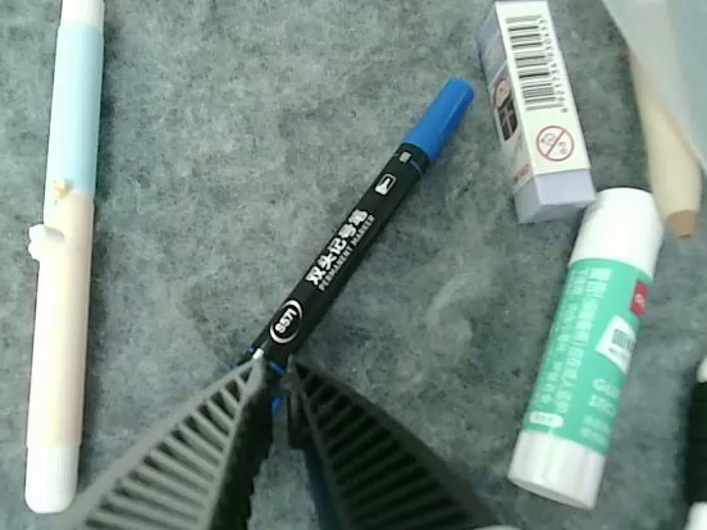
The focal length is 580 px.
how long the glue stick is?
About 8.6 centimeters
